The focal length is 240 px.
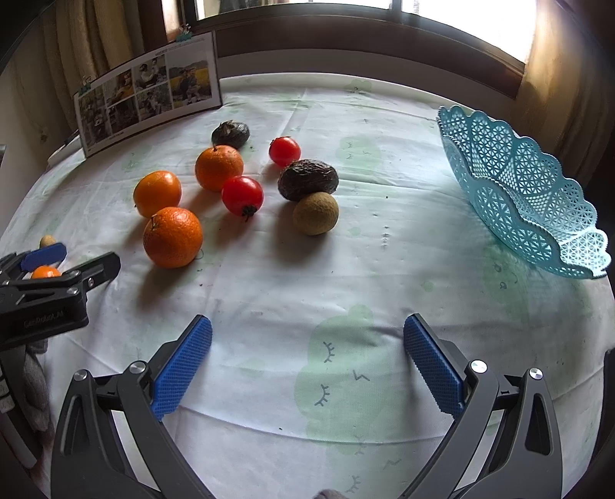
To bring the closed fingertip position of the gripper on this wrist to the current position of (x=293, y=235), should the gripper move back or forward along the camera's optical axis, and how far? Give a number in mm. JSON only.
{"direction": "forward", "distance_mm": 21}

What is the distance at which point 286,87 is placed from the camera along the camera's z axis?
0.34 metres

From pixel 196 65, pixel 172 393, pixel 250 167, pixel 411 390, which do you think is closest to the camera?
pixel 172 393

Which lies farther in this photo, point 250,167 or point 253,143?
point 253,143

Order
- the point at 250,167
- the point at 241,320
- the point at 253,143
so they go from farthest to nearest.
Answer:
the point at 253,143
the point at 250,167
the point at 241,320

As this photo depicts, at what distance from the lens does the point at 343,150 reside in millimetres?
210

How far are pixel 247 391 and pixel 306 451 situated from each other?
0.133ft

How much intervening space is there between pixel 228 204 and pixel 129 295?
3.67 inches

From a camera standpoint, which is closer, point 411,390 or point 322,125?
point 411,390

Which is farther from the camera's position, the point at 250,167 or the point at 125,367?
the point at 250,167

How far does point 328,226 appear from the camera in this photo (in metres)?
0.14

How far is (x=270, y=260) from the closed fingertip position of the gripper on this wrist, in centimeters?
4.0

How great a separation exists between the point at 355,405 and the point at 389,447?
0.095 feet

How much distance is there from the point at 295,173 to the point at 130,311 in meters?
0.14

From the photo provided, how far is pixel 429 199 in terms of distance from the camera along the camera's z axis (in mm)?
168

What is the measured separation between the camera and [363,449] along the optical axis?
77mm

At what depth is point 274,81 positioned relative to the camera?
339 mm

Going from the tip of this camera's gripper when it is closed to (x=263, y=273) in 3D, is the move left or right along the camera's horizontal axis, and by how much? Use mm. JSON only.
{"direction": "left", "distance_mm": 24}

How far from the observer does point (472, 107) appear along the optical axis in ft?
1.68

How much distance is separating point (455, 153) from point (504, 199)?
0.160 ft

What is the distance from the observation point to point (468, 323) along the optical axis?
0.358 feet

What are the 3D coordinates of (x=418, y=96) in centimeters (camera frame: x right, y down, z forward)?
(20.5, -28.2, 32.2)

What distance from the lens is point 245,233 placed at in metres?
0.15

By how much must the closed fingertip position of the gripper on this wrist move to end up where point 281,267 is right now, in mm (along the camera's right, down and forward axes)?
(-14, -28, 7)

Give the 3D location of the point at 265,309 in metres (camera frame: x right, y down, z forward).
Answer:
(-0.020, 0.030, 0.121)

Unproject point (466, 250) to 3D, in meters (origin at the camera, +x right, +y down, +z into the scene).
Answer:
(0.115, -0.002, 0.139)
